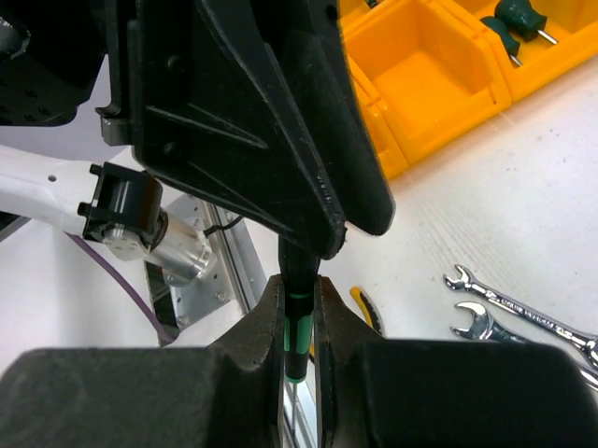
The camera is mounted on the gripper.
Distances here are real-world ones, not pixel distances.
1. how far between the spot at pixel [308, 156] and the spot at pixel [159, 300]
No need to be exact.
45 cm.
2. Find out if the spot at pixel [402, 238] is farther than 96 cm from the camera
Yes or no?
No.
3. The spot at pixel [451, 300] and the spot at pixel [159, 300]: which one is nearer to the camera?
The spot at pixel [451, 300].
